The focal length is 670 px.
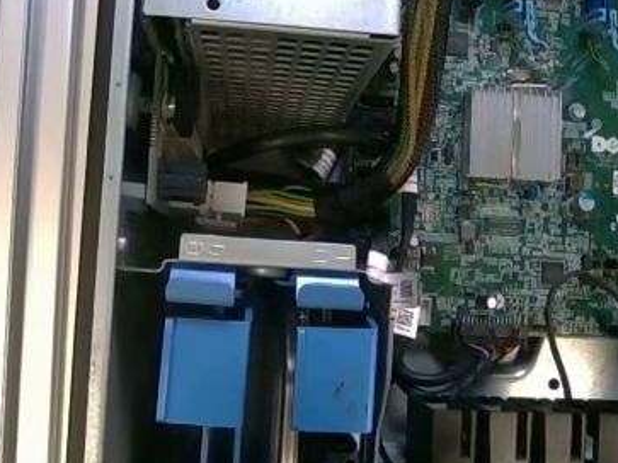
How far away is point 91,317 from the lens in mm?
148

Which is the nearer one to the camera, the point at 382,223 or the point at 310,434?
the point at 310,434

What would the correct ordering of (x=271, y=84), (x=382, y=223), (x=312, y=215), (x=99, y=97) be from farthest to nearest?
1. (x=382, y=223)
2. (x=312, y=215)
3. (x=271, y=84)
4. (x=99, y=97)

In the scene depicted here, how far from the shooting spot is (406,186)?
0.832 ft

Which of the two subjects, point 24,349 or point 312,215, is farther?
point 24,349

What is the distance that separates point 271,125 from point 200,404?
0.12m

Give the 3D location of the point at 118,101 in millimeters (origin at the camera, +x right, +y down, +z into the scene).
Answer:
(-43, -29, 151)

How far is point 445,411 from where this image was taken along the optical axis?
232 millimetres

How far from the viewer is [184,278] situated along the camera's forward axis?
16.1 centimetres

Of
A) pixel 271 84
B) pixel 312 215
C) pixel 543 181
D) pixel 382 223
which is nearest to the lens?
pixel 271 84

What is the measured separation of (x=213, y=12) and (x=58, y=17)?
19.5 centimetres

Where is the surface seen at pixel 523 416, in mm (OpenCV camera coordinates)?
(75, 65, 234)

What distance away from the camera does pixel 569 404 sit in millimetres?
250

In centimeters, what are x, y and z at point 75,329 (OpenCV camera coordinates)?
(-5.3, 2.2, 15.3)

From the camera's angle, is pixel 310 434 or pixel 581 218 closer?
pixel 310 434

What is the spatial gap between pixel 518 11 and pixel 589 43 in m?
0.04

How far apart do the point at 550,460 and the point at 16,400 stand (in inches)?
9.21

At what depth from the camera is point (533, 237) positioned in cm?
31.2

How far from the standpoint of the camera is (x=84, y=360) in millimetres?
149

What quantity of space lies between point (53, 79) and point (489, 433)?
0.815 ft

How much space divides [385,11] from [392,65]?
0.14 m

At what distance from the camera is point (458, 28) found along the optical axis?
0.31m

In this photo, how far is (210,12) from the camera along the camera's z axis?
158 millimetres
